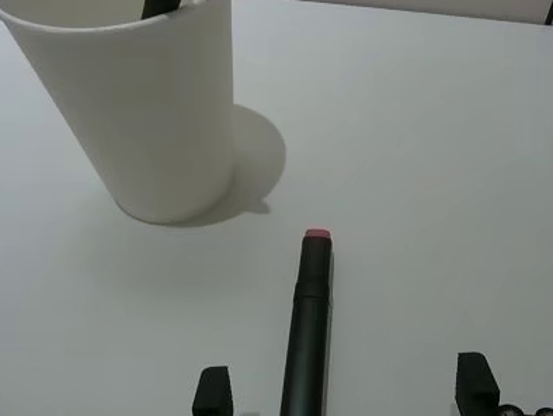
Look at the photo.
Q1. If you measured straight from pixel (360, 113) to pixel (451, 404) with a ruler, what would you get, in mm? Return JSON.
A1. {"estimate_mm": 173}

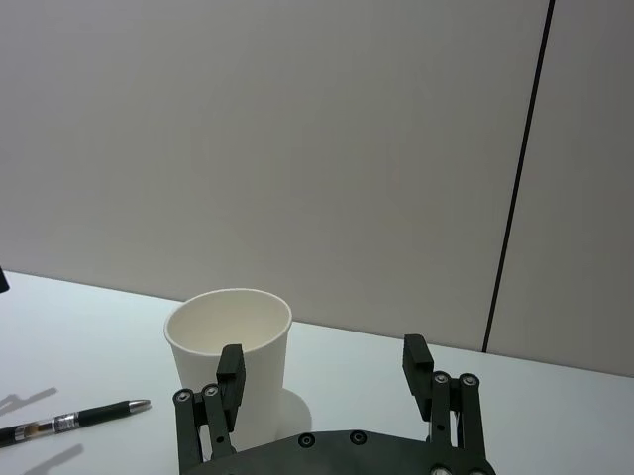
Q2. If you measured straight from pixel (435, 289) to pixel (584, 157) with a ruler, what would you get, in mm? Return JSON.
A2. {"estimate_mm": 180}

